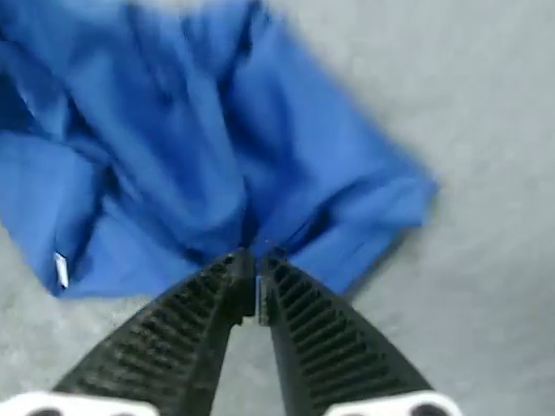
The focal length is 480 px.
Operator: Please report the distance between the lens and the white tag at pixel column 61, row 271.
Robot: The depth is 28.1 cm.
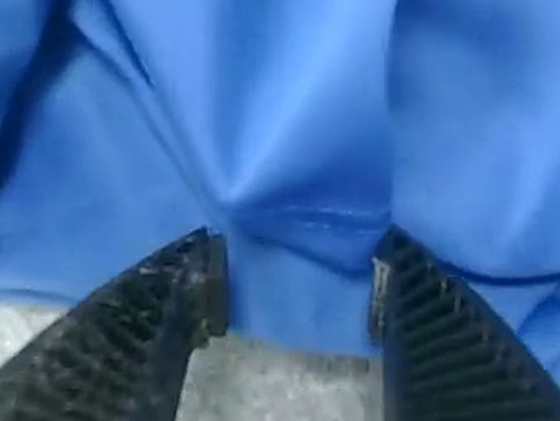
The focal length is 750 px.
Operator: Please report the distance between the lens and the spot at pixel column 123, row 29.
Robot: The depth is 13.4 cm.
